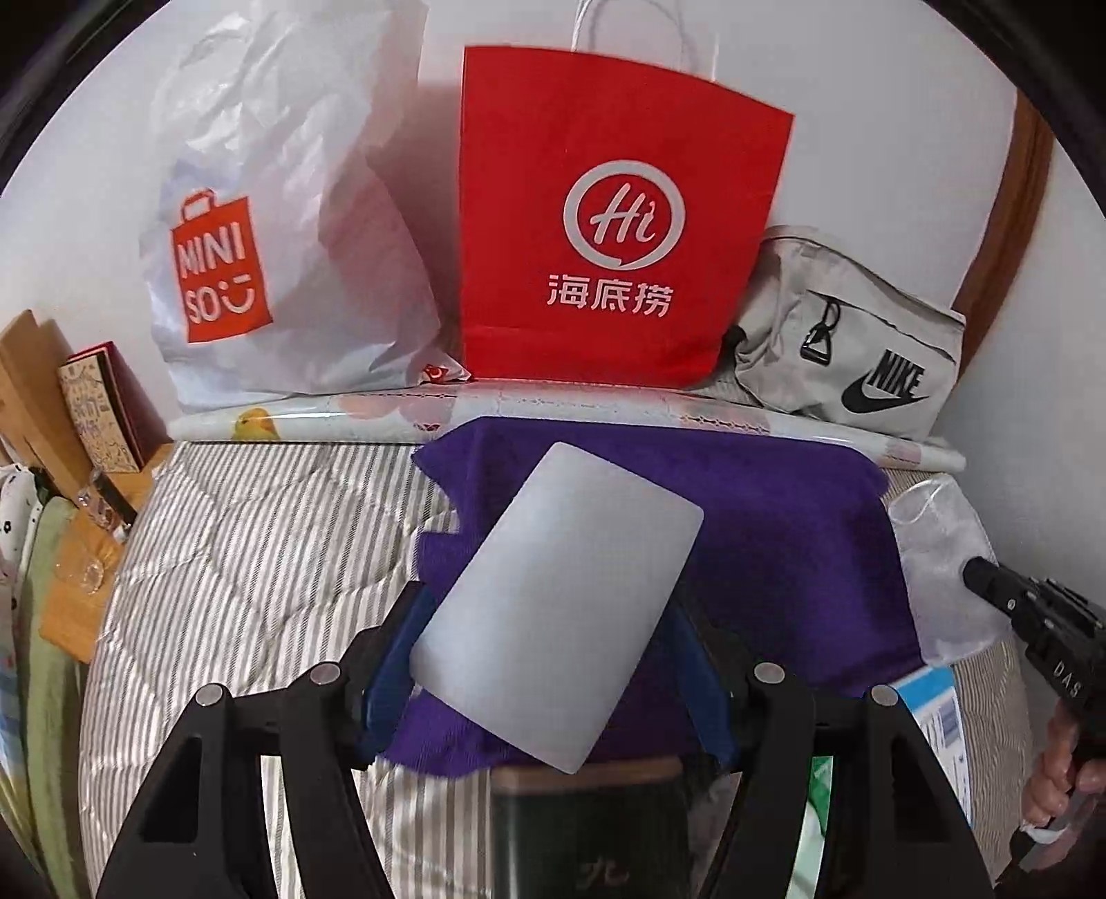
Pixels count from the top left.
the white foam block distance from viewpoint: 9.4 cm.
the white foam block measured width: 4.8 cm.
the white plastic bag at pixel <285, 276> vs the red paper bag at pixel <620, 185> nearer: The white plastic bag.
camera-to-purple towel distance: 27.1 cm.
